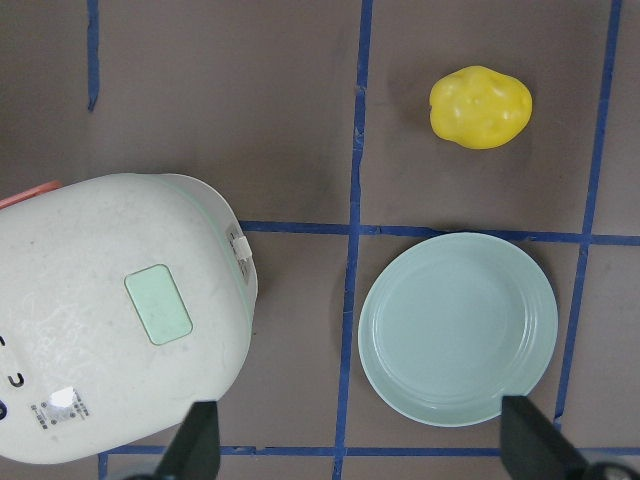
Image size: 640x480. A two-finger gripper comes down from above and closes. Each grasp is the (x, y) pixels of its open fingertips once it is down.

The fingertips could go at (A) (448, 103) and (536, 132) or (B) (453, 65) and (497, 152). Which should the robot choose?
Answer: B

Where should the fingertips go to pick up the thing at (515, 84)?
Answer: [[457, 157], [490, 62]]

